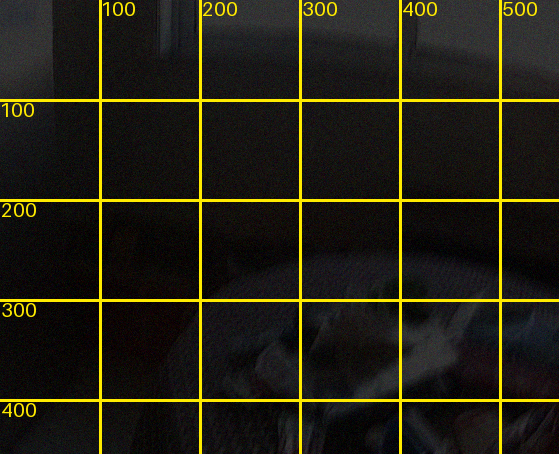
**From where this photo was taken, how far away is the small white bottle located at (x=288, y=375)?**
36.9 cm.

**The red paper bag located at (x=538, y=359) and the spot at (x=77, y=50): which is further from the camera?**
The spot at (x=77, y=50).

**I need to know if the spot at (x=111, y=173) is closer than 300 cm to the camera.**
Yes.

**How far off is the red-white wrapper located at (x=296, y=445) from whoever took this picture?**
31.8 cm.

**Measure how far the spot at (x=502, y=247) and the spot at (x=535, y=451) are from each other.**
79.5 cm.

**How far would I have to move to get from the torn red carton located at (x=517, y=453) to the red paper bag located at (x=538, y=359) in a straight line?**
10.3 cm.

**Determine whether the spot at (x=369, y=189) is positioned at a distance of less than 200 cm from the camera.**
Yes.

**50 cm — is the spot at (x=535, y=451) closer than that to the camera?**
Yes.

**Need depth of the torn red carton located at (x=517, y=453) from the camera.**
26.1 cm.

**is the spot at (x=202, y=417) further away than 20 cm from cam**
Yes.

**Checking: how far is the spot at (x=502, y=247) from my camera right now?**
99.7 cm.

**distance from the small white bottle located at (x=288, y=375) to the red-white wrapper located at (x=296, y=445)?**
6.2 cm.

